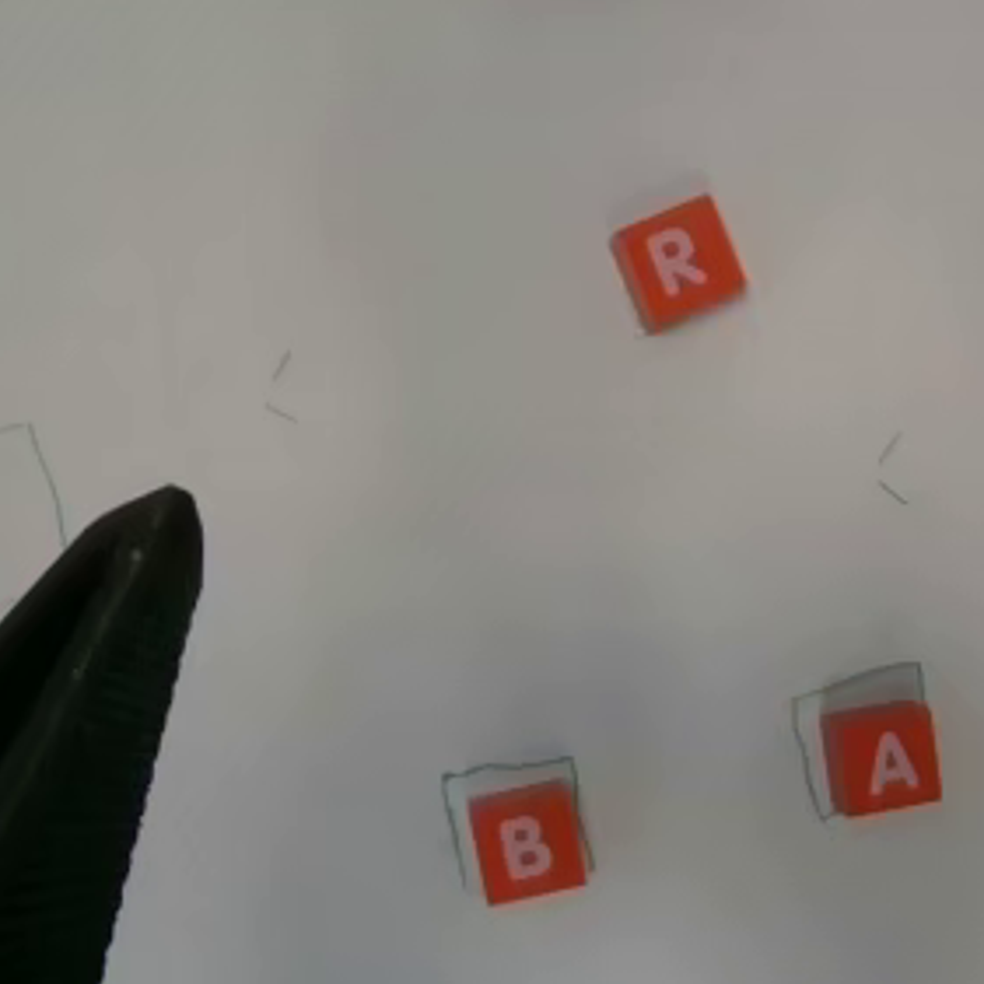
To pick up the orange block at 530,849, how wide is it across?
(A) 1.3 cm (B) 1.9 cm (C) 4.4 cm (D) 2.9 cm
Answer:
(D)
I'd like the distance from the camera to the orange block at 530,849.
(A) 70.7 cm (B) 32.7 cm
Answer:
(B)
